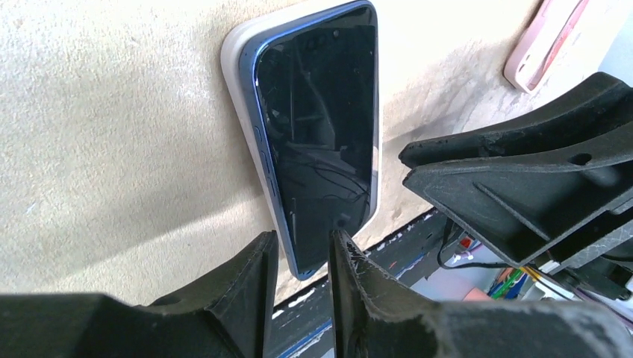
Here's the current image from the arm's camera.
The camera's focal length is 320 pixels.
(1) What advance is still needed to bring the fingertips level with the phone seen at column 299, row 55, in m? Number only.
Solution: 0.033
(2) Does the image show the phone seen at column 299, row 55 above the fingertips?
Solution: Yes
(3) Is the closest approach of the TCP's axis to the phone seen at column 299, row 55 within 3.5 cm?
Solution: No
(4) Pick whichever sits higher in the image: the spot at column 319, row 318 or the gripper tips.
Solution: The gripper tips
